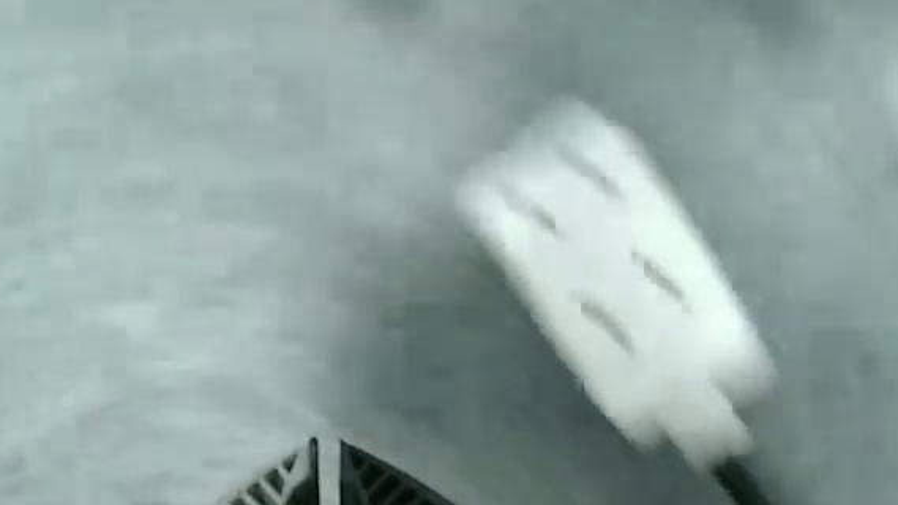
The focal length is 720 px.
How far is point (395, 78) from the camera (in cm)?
13.1
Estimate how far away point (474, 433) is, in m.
0.135
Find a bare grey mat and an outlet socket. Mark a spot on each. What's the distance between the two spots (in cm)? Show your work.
Bare grey mat: pixel (106, 243), depth: about 15.3 cm
Outlet socket: pixel (611, 275), depth: about 11.1 cm
Gap in the image plane: about 9.5 cm
Depth gap = 15.3 - 11.1 = 4.2 cm
Distance = sqrt(gap in the image plane^2 + depth gap^2) = sqrt(9.5^2 + 4.2^2) = 10.4 cm
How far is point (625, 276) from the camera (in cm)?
11.0
